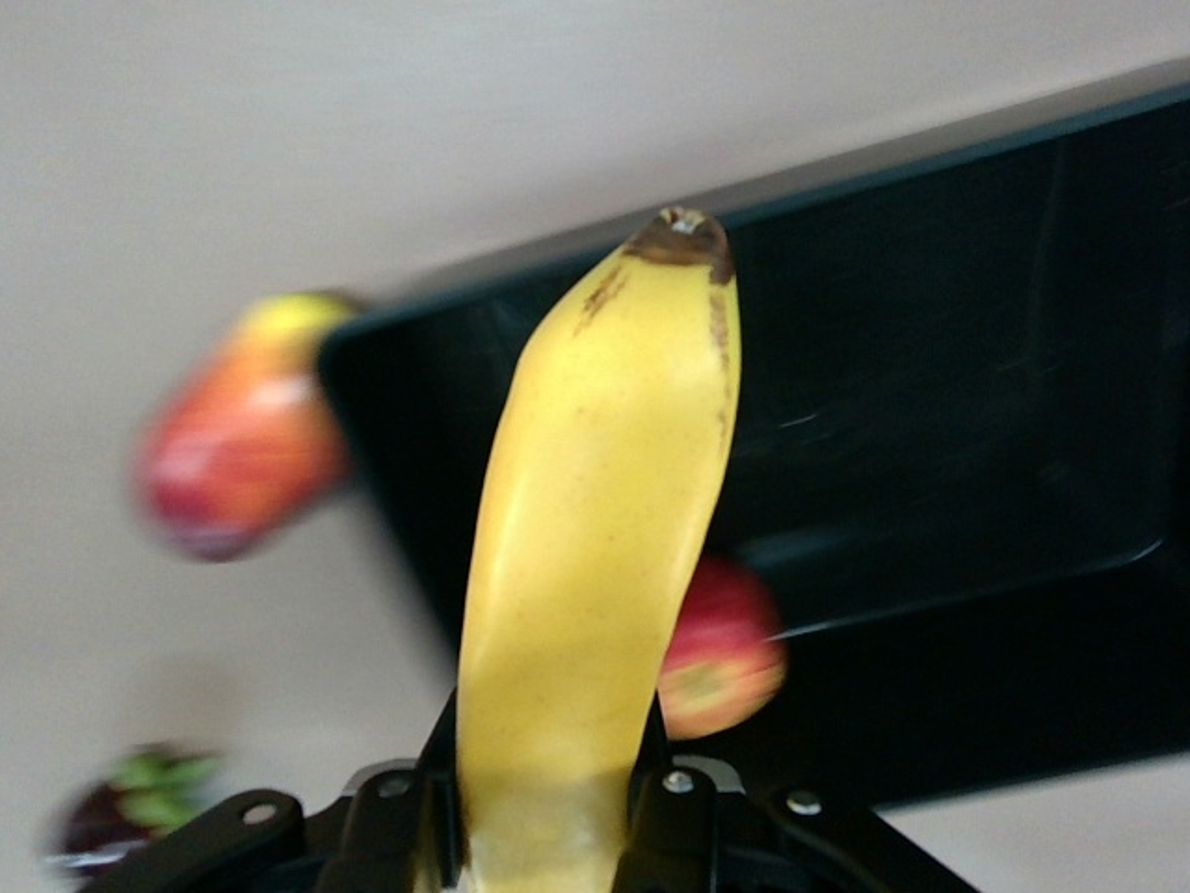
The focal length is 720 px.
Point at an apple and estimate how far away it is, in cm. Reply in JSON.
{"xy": [726, 659], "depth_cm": 30.0}
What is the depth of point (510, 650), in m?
0.12
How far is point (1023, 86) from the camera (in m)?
0.26
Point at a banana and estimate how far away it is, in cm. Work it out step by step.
Location: (618, 423)
Edge pixels: (479, 523), (689, 580)
Size in pixels = sqrt((689 - 479)^2 + (580 - 523)^2) = 218 px
True size: about 3.5 cm
Depth = focal length * true size / size in pixels = 720 * 3.5 / 218 = 11.6 cm
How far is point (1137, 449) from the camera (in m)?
0.32
